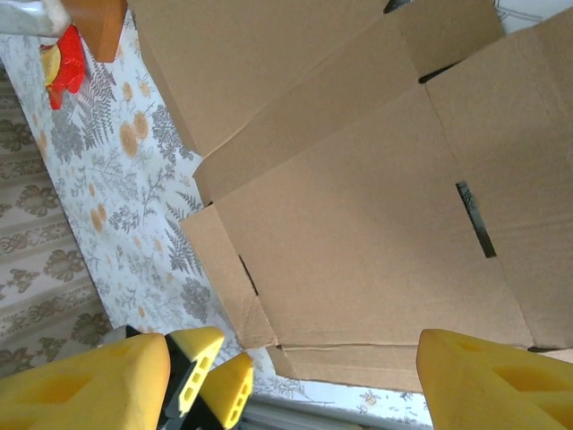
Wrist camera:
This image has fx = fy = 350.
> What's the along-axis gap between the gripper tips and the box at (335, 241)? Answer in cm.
The fingertips would come level with the box at (335, 241) after a forward move of 13.9 centimetres.
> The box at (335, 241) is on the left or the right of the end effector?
Relative to my fingers, the box at (335, 241) is on my right.
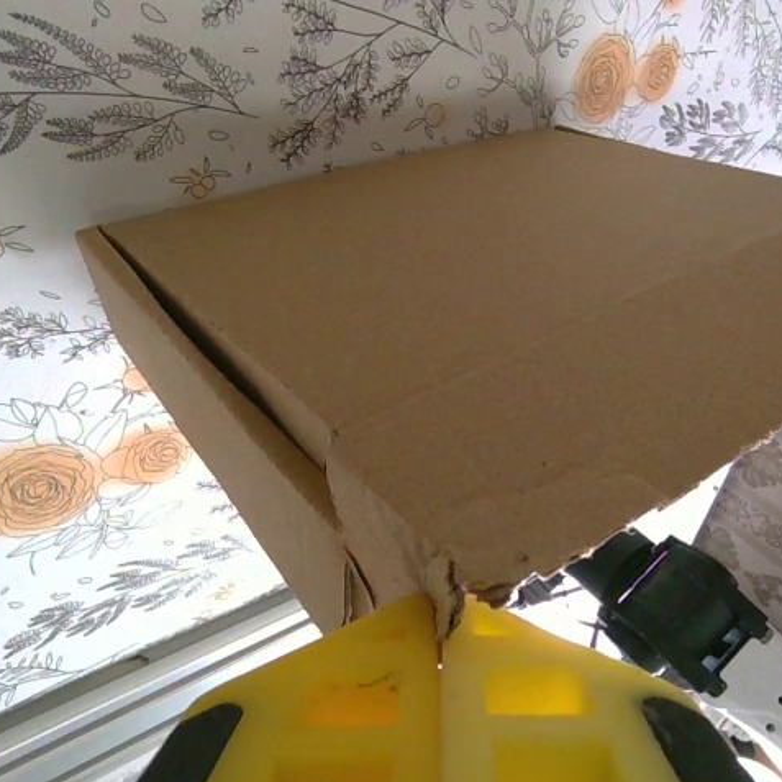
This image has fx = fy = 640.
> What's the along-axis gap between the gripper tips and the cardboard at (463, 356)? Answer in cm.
The fingertips would come level with the cardboard at (463, 356) after a forward move of 3.8 centimetres.
